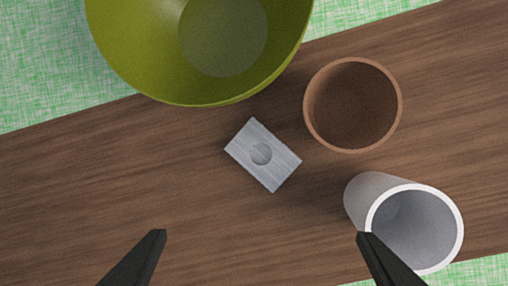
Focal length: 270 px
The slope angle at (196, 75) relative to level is 45 deg.
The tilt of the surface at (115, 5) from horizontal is 77 deg.
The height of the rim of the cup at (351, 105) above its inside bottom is 0.05 m.
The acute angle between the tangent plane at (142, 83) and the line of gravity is 7 deg.
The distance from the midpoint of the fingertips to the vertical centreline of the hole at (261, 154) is 0.03 m.
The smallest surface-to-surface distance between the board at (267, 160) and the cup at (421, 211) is 0.05 m.
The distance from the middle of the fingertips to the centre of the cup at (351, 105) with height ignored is 0.09 m.
